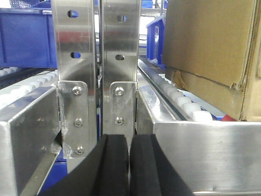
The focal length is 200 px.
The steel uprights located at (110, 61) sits 27.2 cm from the camera.
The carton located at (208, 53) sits 32.2 cm from the camera.
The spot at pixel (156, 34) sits 83.0 cm from the camera.
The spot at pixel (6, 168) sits 15.8 cm from the camera.
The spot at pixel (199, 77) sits 35.6 cm from the camera.
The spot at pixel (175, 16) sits 45.3 cm from the camera.
